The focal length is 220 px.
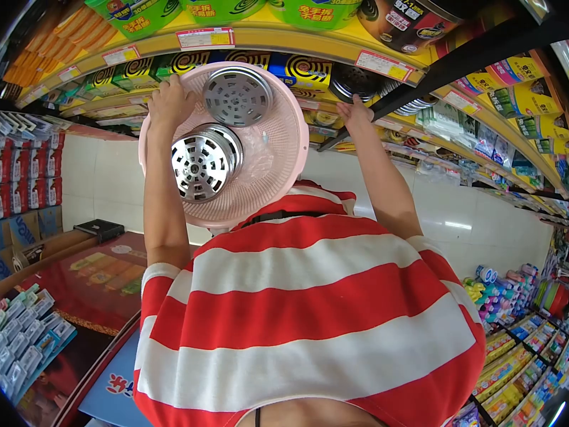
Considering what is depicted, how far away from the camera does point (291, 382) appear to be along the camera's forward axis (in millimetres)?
126

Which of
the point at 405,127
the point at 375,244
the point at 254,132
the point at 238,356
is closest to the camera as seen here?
the point at 238,356

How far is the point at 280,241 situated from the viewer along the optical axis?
0.265 metres

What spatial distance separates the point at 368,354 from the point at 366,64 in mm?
374

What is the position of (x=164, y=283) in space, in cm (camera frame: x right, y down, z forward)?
(-14.6, 8.4, 22.8)

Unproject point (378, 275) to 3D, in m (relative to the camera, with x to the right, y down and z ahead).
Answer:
(0.093, 0.061, 0.195)

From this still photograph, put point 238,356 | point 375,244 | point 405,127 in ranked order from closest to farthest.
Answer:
point 238,356 → point 375,244 → point 405,127

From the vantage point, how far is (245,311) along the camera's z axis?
0.187 metres

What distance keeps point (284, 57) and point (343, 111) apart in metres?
0.194

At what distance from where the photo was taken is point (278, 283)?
21.3 cm

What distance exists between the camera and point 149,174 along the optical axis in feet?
0.929

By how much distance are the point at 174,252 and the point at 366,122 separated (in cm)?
41.8

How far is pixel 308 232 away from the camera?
271 mm

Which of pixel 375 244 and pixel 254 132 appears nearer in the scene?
pixel 375 244

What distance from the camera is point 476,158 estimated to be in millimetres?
527

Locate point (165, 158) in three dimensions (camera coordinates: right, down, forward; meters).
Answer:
(-0.177, -0.081, 0.284)

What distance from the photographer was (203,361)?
144 mm

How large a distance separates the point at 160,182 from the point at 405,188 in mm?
398

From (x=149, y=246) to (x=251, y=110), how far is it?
12.34 inches

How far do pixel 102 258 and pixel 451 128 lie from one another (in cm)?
161.9

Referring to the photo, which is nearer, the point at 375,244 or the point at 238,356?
the point at 238,356

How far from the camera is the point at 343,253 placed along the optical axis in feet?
0.745

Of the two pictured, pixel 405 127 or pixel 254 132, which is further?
pixel 405 127
